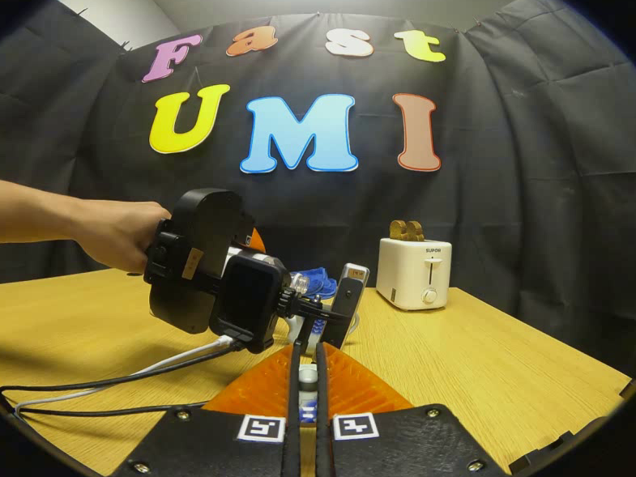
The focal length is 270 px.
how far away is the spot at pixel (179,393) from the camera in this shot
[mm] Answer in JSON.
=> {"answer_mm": 197}
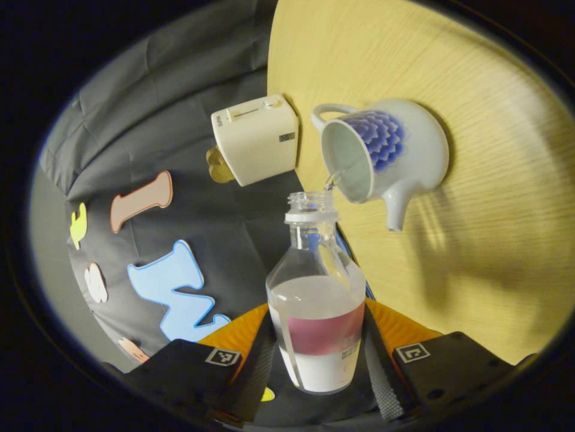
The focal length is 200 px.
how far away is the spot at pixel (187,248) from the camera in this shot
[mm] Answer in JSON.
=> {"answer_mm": 495}
